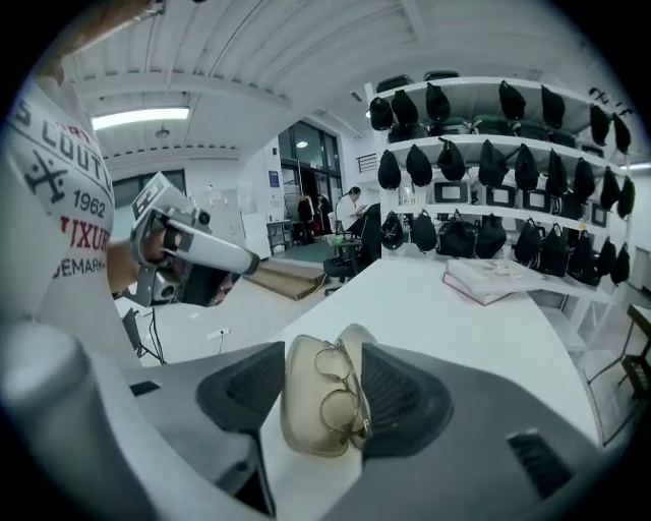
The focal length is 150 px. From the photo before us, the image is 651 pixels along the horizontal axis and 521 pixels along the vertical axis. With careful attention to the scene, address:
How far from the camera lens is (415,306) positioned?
0.34m

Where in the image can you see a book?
[497,280]

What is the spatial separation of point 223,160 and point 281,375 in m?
3.73

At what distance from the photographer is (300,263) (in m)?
2.61

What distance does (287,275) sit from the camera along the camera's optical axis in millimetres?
2275

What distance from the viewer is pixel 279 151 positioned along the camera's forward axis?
3355 mm

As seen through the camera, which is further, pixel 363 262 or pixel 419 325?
pixel 363 262

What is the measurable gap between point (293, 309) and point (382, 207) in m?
1.33

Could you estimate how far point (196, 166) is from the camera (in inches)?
79.51

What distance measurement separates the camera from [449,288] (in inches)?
15.15

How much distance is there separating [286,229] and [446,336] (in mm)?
3907

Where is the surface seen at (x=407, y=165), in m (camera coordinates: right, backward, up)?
(0.478, -0.746, 0.577)

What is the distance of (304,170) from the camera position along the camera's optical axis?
4231 mm

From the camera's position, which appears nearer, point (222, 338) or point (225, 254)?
point (225, 254)

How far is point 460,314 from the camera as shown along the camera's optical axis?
10.82 inches

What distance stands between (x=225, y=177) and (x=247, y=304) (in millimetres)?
2545

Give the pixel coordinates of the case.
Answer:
(304, 406)

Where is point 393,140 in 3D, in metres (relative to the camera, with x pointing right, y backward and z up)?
(0.468, -0.848, 0.854)
